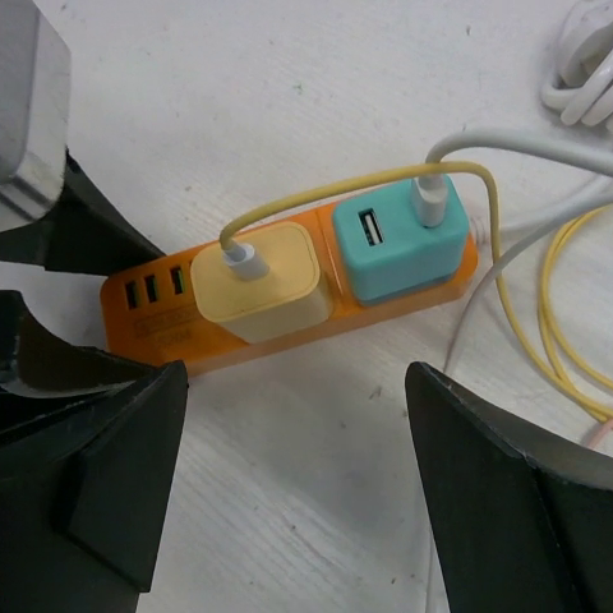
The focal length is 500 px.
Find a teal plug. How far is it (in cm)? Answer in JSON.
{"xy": [393, 256], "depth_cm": 16.5}
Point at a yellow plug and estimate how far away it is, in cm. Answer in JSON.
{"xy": [287, 300], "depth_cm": 16.2}
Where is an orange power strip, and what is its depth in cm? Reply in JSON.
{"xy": [155, 325], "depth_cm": 21.4}
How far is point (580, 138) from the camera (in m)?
0.229
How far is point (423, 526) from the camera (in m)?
0.208
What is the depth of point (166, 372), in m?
0.133
